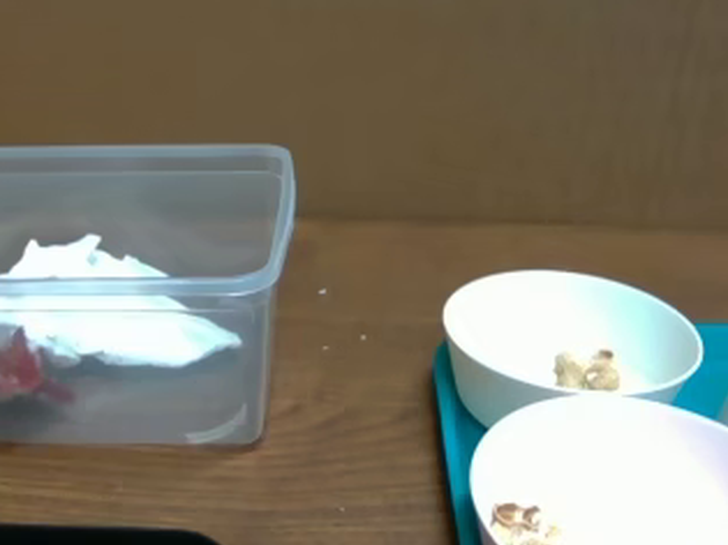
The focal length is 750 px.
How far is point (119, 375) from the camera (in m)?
0.348
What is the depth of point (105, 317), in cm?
32.8
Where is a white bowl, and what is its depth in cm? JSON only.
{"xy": [530, 315], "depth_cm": 42.4}
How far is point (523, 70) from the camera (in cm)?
53.8
